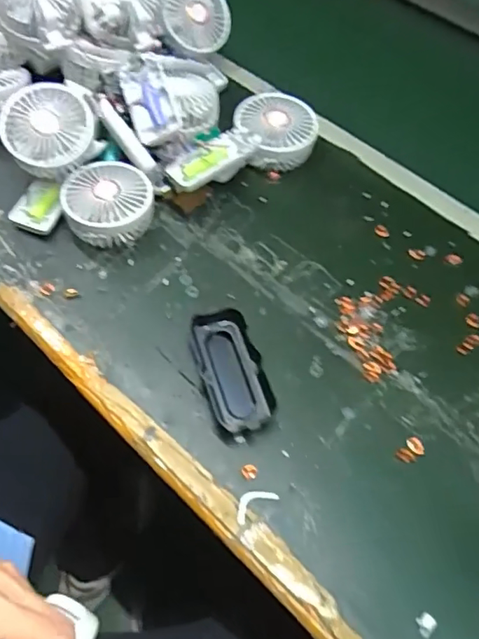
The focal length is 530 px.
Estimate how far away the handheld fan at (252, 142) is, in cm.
56.7
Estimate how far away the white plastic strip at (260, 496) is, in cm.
41.2
